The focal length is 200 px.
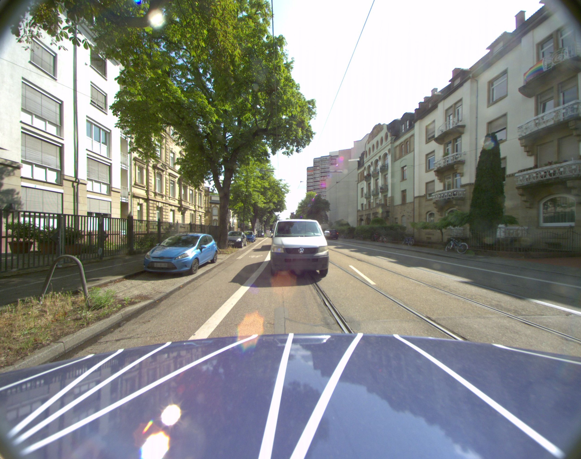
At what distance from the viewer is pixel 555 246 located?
42.9 feet

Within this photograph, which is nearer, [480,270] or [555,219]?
[480,270]

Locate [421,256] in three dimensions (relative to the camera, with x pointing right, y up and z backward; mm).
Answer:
(8271, -1588, -13029)

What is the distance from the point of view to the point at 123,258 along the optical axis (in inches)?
417

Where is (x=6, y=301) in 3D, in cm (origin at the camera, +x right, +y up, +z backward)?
(-625, -153, -448)

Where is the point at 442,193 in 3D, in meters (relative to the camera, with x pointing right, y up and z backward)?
(15.42, 3.86, -20.86)

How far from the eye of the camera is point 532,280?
23.2 ft

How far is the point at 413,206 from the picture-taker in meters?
27.5

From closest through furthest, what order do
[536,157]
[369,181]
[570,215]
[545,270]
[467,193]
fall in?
1. [545,270]
2. [570,215]
3. [536,157]
4. [467,193]
5. [369,181]

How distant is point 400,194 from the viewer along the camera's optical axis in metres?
30.4

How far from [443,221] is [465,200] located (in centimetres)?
627

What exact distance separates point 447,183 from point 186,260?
1020 inches

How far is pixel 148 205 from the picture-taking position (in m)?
21.5

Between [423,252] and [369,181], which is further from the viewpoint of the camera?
[369,181]

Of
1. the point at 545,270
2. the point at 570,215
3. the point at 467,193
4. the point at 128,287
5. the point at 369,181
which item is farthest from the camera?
the point at 369,181

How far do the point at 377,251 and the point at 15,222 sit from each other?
1797 cm

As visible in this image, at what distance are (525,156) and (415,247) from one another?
961 cm

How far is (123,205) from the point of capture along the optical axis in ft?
61.5

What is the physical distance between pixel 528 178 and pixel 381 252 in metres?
10.5

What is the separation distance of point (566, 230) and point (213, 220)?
1994 inches

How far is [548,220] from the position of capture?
13913mm

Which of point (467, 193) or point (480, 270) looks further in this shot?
point (467, 193)

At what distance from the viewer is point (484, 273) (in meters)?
8.02
